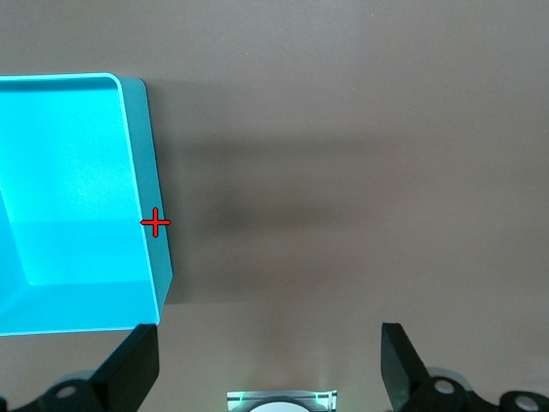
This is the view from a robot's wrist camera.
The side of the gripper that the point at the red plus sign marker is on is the left.
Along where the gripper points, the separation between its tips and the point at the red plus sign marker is 34 centimeters.
